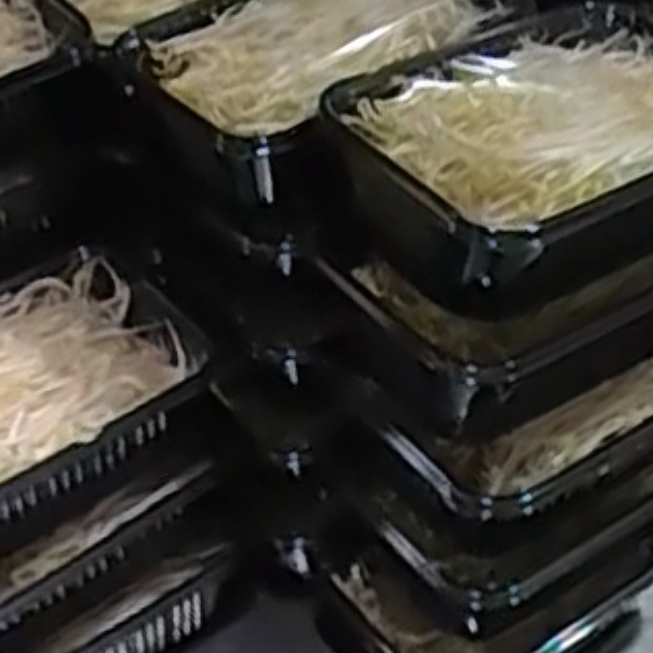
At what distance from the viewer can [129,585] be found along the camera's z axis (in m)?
0.667

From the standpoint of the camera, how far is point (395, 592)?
26.22 inches

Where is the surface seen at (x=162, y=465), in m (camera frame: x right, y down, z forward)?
(-0.080, 0.067, 0.633)

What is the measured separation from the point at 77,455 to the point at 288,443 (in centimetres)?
13.2

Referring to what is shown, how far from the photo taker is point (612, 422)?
0.580m

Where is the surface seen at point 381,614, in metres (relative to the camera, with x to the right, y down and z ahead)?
(0.028, 0.145, 0.665)

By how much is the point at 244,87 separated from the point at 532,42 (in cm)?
13.0

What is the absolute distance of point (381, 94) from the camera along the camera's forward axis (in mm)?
531

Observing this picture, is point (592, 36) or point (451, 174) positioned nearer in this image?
point (451, 174)

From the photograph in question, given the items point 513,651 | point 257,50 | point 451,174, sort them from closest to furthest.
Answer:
point 451,174 < point 257,50 < point 513,651

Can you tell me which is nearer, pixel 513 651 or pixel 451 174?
pixel 451 174

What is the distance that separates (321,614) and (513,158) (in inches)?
12.91

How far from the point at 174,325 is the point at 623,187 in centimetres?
25.1

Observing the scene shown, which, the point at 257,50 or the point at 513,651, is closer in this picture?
the point at 257,50

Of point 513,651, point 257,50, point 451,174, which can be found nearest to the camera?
point 451,174

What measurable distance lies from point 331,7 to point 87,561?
285 mm

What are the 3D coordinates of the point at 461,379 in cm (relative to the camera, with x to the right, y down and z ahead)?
(5.3, 2.0, 50.4)

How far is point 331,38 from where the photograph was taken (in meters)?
0.578

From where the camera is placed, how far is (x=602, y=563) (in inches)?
26.05

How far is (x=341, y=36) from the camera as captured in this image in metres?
0.577

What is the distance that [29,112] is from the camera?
589 mm

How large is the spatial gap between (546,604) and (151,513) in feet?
0.652

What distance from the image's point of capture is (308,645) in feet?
2.331
